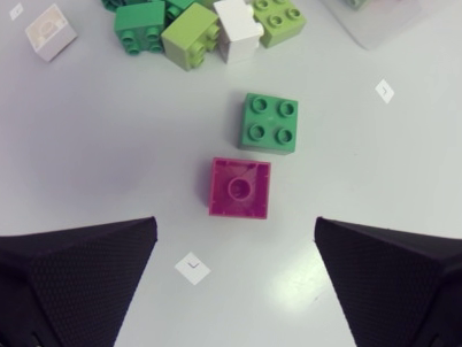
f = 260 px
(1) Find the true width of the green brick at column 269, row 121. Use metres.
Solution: ~0.033 m
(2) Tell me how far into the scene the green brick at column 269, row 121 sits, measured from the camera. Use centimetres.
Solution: ~14.9 cm
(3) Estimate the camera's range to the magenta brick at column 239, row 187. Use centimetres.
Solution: ~14.6 cm
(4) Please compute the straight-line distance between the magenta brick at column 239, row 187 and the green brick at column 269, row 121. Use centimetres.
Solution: ~4.2 cm
